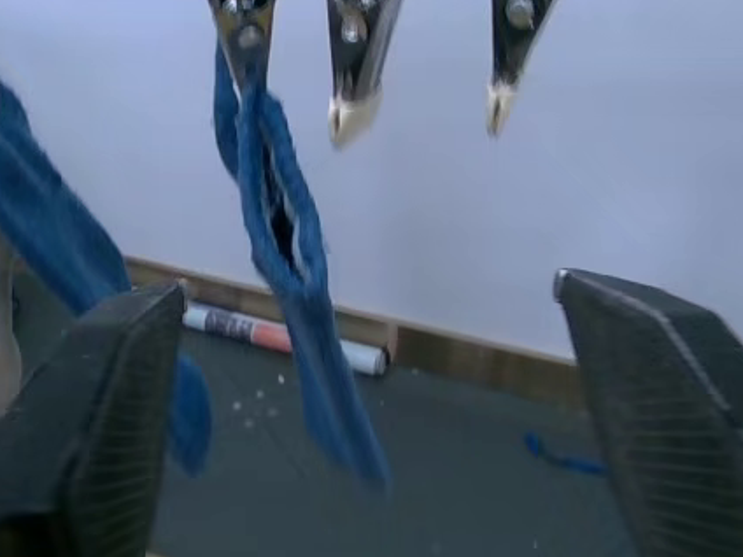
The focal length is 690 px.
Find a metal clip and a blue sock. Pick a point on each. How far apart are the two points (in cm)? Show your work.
Metal clip: pixel (361, 11), depth ≈ 24.2 cm
Blue sock: pixel (253, 133), depth ≈ 26.1 cm
Offset across the image ≈ 5.8 cm
Depth offset = 26.1 - 24.2 = 1.9 cm
Total distance = √(offset across the image² + depth offset²) = √(5.8² + 1.9²) = 6.1 cm
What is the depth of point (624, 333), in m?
0.08
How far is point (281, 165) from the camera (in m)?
0.26
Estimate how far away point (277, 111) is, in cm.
26.3
